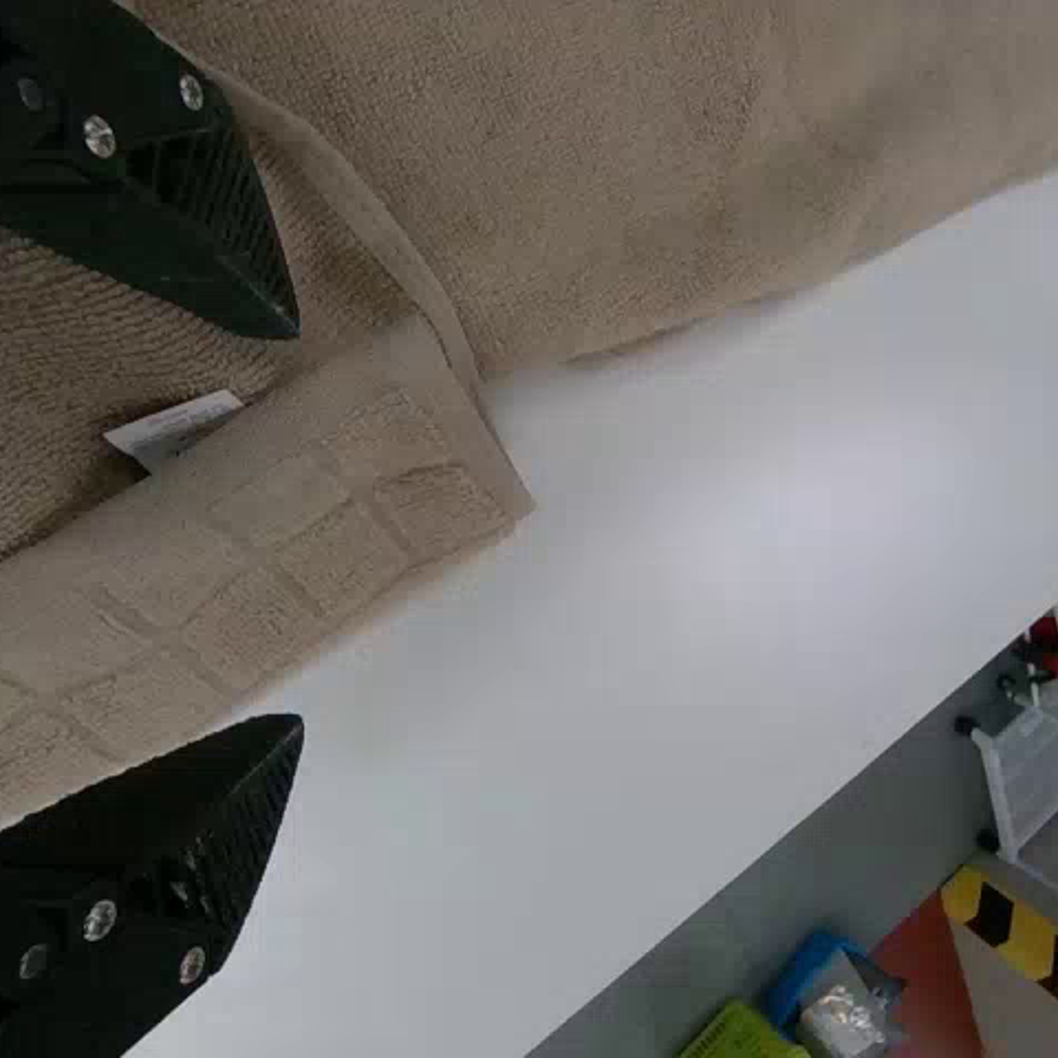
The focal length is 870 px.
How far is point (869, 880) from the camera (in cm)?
185.9
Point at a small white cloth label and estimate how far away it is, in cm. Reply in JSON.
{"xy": [170, 426], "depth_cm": 20.5}
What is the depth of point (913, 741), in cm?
180.1
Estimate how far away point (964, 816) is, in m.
1.983
